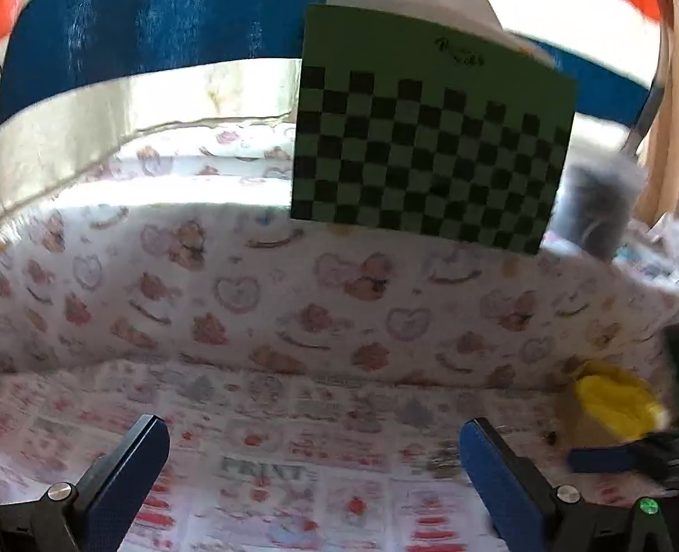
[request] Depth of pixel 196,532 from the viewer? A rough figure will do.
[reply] 137 millimetres.
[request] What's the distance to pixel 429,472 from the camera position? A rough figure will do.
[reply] 203 millimetres.
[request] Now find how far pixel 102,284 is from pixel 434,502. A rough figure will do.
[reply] 297 millimetres.
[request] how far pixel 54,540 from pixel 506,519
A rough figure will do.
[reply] 106 millimetres.
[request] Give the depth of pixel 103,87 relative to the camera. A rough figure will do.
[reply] 128 millimetres.
